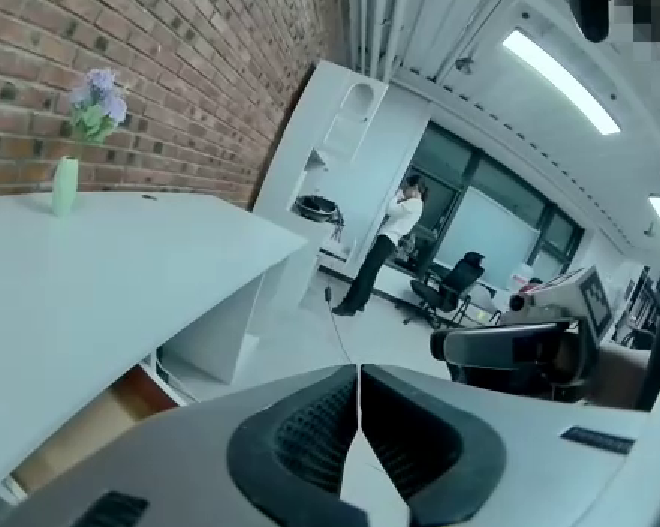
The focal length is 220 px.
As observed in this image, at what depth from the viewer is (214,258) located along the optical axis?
0.517 m

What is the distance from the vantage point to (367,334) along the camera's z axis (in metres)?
1.979

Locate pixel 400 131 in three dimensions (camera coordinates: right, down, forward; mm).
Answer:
(839, -1642, 2431)

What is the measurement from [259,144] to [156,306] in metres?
1.393

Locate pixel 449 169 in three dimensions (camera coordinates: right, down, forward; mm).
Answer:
(1675, -1336, 2764)

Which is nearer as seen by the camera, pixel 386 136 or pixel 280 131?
pixel 280 131

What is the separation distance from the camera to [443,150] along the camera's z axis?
270.5cm

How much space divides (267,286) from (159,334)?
931 mm

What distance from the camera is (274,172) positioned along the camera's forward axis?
1.554 metres

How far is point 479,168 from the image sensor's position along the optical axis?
2.700 m

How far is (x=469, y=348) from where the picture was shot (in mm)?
140

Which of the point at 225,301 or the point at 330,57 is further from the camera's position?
the point at 330,57

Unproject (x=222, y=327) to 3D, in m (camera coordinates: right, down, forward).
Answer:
(-0.456, 0.267, 0.899)

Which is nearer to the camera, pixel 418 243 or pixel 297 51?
pixel 297 51

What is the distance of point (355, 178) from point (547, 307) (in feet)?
8.815

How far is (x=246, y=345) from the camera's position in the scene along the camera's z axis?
1223 millimetres

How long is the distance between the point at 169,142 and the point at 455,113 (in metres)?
3.009

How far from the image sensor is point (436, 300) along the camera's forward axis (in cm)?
244.1

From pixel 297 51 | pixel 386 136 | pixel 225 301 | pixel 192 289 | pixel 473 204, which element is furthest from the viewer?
pixel 473 204

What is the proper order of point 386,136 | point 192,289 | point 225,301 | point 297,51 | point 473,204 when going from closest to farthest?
point 192,289 < point 225,301 < point 297,51 < point 386,136 < point 473,204

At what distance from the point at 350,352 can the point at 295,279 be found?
0.704m

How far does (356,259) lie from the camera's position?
9.469 ft

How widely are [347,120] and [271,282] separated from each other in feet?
4.046
